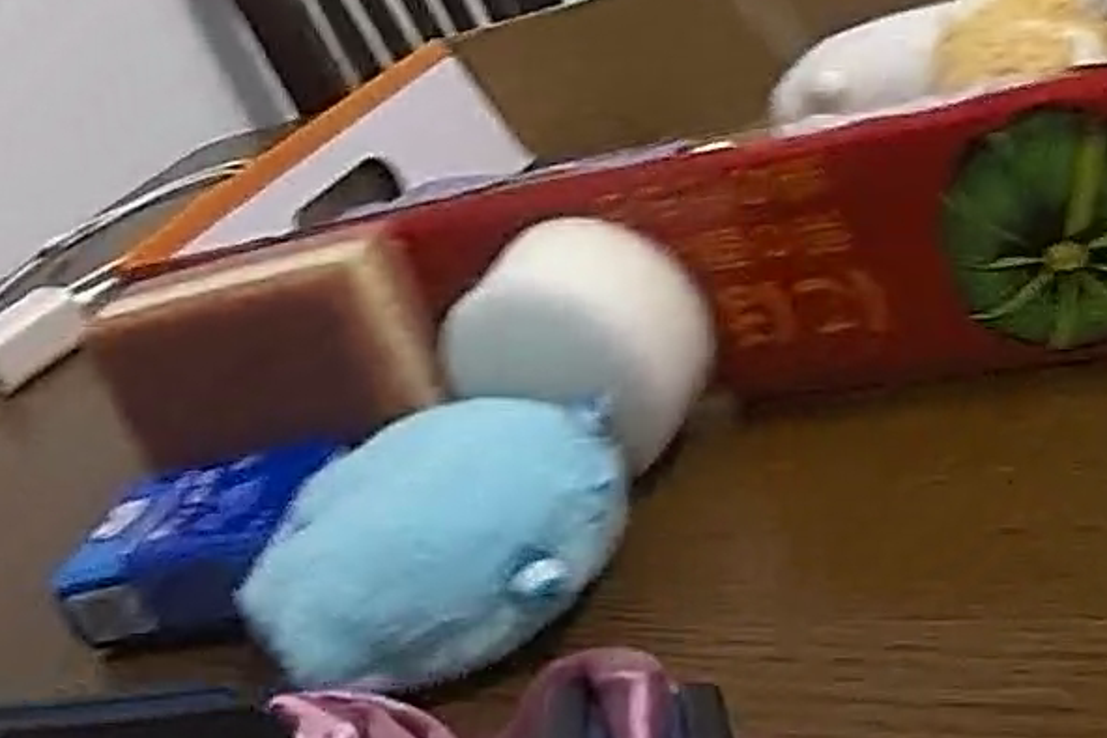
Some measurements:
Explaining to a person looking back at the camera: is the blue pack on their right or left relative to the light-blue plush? right
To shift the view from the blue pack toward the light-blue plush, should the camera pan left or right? right
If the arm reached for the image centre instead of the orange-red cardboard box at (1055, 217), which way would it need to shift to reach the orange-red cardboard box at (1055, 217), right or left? right
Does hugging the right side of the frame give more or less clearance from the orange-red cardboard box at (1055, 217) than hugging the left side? less
